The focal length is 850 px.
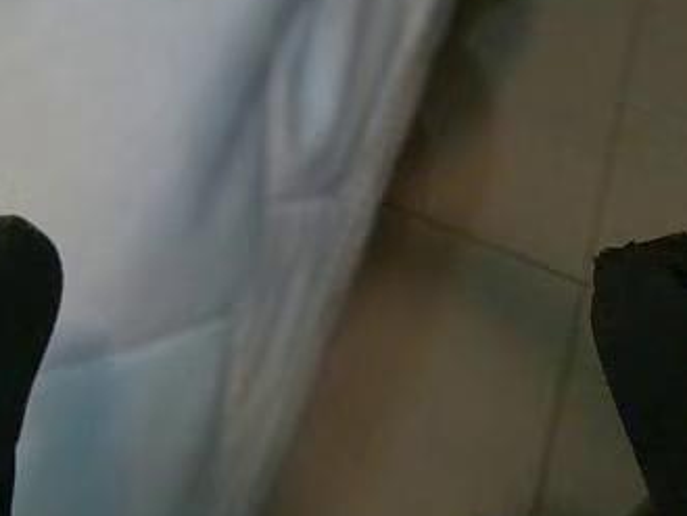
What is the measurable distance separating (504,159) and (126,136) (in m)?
0.771

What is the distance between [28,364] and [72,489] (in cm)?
9.1

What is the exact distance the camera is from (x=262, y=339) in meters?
0.239

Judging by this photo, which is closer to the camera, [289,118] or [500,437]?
[289,118]

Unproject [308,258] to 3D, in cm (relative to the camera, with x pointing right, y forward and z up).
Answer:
(-1.1, 26.2, 0.0)

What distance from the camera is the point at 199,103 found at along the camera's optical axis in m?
0.206

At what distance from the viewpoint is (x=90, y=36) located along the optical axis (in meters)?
0.201

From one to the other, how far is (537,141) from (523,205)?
8.3 centimetres

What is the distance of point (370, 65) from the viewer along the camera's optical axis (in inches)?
11.04

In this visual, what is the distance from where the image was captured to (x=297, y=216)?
251 mm

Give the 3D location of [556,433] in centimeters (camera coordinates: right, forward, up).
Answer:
(19.9, 84.3, -16.5)

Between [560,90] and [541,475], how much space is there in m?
0.425

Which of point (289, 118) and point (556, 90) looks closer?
point (289, 118)

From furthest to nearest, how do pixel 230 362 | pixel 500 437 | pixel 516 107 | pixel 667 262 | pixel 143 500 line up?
pixel 516 107, pixel 500 437, pixel 230 362, pixel 143 500, pixel 667 262

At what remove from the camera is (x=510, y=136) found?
94.2 cm

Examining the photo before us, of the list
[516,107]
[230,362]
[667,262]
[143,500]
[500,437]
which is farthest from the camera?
[516,107]

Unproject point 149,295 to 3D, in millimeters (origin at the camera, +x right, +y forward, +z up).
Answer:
(-44, 189, -9)

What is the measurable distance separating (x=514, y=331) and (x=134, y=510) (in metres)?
0.713

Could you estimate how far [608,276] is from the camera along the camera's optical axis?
0.104m

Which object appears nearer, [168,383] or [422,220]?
[168,383]

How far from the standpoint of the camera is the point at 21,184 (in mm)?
181

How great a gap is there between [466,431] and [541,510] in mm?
93

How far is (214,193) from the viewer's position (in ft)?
0.686
